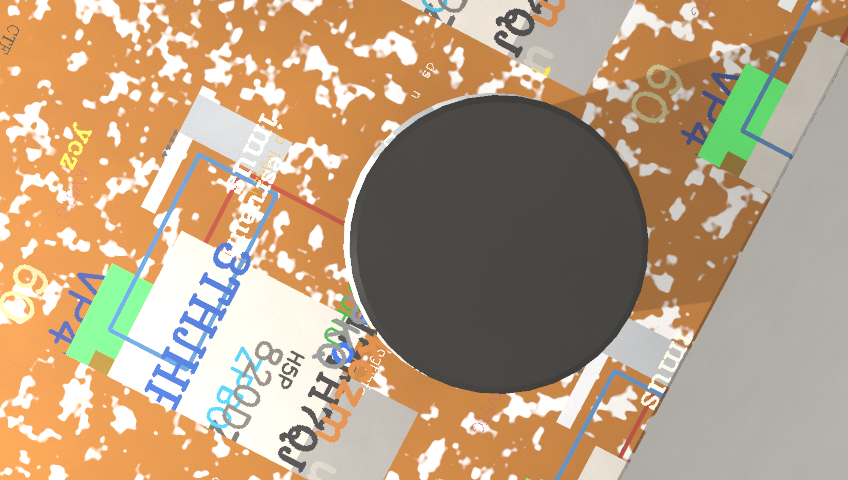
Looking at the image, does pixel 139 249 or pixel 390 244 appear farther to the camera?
pixel 139 249

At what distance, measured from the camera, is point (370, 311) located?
20.2 cm

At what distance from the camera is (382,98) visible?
32.8cm

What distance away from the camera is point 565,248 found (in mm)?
201

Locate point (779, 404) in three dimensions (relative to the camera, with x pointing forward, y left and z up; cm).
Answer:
(85.1, -37.9, -17.5)

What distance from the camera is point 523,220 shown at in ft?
0.658

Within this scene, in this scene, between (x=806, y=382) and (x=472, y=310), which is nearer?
(x=472, y=310)

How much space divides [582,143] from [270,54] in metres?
0.172

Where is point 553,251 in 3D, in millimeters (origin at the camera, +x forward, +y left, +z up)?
(201, -33, -3)

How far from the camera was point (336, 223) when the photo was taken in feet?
1.083

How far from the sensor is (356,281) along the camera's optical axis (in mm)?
202

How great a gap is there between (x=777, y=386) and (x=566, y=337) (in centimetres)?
77.0

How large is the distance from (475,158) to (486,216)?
0.015 meters

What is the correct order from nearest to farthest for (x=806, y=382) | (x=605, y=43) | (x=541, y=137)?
(x=541, y=137) → (x=605, y=43) → (x=806, y=382)

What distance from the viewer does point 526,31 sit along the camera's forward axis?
1.074ft

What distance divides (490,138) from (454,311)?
1.75 inches

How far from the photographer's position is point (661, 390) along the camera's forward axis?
33.2cm
